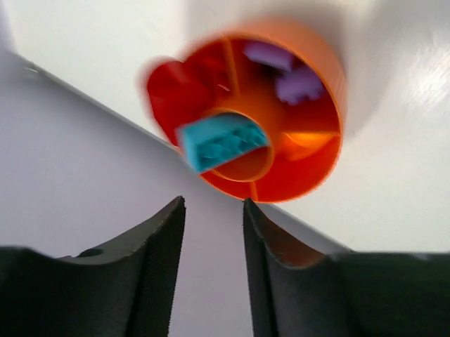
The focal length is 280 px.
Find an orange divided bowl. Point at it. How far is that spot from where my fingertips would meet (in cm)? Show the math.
Where the fingertips would meet: pixel (213, 203), depth: about 14.9 cm
Orange divided bowl: pixel (214, 81), depth: about 20.7 cm
Ahead = object depth - fingertip depth = 20.7 - 14.9 = 5.8 cm
Right of the fingertips: about -0.1 cm
Down from the fingertips: about -8.5 cm
Total distance = sqrt(ahead^2 + right^2 + down^2) = sqrt(5.8^2 + (-0.1)^2 + (-8.5)^2) = 10.3 cm
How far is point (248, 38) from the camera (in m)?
0.189
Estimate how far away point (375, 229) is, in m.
0.332
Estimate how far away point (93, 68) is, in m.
0.393
